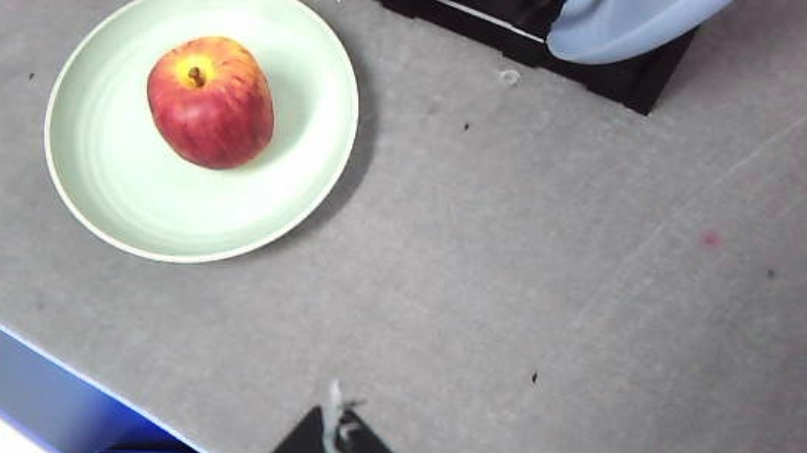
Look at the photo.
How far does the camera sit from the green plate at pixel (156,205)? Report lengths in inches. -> It's roughly 17.2 in from the lens.
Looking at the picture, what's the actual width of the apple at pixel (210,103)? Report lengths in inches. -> About 2.7 in across.
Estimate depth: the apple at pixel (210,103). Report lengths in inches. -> It's 15.0 in away.
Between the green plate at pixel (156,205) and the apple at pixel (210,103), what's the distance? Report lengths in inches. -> Roughly 3.4 in.
